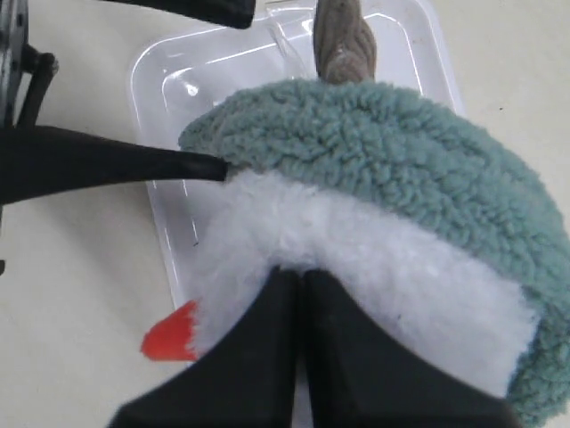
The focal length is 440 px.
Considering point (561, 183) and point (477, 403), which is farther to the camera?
point (561, 183)

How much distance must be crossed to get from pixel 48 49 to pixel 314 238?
253mm

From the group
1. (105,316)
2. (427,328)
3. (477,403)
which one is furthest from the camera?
(105,316)

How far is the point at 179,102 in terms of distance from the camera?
0.919ft

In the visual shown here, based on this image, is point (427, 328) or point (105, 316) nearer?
point (427, 328)

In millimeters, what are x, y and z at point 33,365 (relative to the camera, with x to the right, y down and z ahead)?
(-151, 101, 266)

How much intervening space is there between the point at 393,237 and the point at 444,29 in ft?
0.745

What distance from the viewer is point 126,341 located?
26.9cm

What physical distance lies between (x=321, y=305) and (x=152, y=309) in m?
0.203

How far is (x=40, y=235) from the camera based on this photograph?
0.272m

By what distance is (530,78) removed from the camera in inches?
11.30

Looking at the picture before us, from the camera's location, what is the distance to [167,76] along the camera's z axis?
28.1 cm

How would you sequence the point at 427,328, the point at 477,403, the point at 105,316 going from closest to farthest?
the point at 477,403 → the point at 427,328 → the point at 105,316

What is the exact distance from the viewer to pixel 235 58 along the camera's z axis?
0.284 metres

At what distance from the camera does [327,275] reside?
10.9 centimetres

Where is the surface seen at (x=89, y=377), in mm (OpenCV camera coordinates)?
(-117, 109, 267)

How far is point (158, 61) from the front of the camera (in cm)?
28.1

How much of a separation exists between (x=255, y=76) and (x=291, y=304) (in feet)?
0.703

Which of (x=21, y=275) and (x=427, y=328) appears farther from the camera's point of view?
(x=21, y=275)

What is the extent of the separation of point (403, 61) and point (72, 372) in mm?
283

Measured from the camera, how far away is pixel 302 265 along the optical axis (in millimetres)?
117

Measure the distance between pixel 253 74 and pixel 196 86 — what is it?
1.47 inches

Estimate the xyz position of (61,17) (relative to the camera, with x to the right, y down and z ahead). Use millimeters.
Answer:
(-141, -114, 283)
